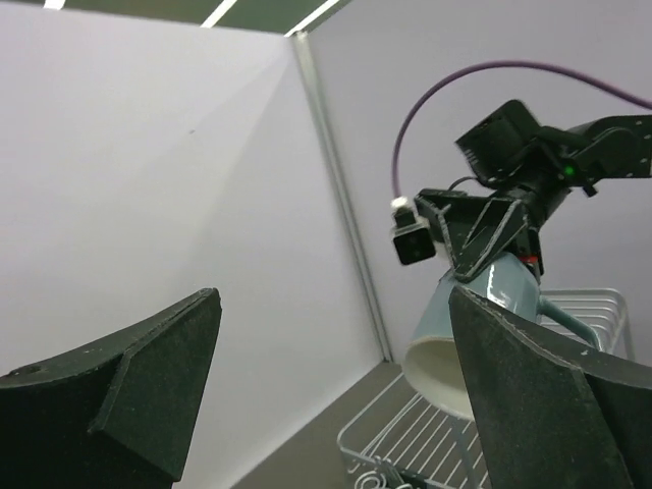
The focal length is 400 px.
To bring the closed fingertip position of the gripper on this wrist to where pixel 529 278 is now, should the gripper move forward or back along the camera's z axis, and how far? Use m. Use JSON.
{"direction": "forward", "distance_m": 0.137}

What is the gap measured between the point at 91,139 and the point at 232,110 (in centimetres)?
29.9

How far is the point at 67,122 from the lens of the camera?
0.657m

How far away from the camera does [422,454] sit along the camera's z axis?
2.366 ft

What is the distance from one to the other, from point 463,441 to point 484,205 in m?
0.344

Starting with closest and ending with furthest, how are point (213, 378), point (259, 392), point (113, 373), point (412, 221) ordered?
point (113, 373) < point (412, 221) < point (213, 378) < point (259, 392)

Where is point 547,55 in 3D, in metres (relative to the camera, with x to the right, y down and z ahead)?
(0.391, -0.342, 0.710)

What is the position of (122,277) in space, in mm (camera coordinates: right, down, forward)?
(-372, 58, 705)

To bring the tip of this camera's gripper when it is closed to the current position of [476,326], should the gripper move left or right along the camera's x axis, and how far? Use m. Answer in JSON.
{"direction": "right", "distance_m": 0.043}

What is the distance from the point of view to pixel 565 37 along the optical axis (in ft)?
2.249

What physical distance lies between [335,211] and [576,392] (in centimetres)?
102.2

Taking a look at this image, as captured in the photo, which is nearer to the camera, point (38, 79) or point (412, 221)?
point (412, 221)

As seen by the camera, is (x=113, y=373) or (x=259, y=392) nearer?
(x=113, y=373)

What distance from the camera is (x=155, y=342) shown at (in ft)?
0.317

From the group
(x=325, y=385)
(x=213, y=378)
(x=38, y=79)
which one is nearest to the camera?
(x=38, y=79)

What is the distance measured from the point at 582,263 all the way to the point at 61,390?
34.83 inches

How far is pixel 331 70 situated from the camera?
1.025 metres

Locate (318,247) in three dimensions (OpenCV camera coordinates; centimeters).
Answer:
(-3.3, 0.5, 103.6)

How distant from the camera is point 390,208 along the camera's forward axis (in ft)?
3.381

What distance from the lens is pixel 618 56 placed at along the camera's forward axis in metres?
0.646

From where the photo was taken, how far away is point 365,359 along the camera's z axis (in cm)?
112.3

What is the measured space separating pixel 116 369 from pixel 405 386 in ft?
3.172

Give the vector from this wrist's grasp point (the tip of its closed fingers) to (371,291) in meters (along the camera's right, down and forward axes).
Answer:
(0.114, 0.114, 0.991)

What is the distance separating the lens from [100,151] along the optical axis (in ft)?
2.264

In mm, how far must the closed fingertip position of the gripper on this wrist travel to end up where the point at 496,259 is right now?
188

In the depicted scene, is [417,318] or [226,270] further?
[417,318]

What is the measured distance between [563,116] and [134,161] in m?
0.794
